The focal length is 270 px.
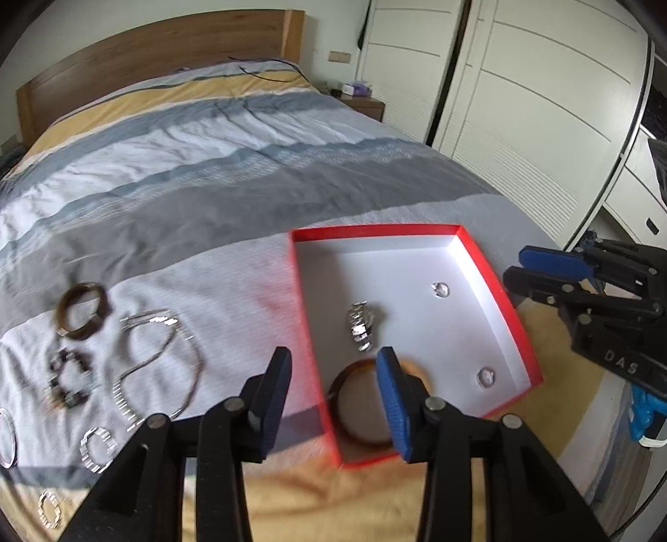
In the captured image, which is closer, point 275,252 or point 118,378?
point 118,378

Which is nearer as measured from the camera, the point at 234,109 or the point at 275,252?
the point at 275,252

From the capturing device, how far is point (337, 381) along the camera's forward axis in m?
0.19

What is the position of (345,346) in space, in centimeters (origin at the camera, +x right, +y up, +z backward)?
(1.0, -6.3, -21.8)

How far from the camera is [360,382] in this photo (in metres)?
0.20

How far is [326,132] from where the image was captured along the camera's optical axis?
58.7 cm

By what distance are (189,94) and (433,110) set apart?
3.986ft

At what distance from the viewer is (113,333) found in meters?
0.19

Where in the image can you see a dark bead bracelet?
[69,382]

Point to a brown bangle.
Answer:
(82,311)

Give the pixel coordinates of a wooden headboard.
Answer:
(165,48)

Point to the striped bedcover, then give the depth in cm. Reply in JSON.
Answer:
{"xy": [208, 174], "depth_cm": 38.1}

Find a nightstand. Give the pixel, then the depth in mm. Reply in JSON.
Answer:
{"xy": [364, 107], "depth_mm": 1444}

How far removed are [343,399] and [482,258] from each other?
0.21m

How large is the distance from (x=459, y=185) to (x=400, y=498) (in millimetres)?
502

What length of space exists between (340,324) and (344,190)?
0.713 ft

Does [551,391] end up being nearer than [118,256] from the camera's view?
Yes

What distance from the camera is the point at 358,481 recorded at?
14.4 cm

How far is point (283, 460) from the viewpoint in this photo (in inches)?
5.92

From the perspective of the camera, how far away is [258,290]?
242mm

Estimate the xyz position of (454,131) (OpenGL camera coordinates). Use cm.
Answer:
(62.1, 73.3, -115.0)

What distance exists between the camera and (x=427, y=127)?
1279 millimetres

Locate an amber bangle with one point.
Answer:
[360, 408]
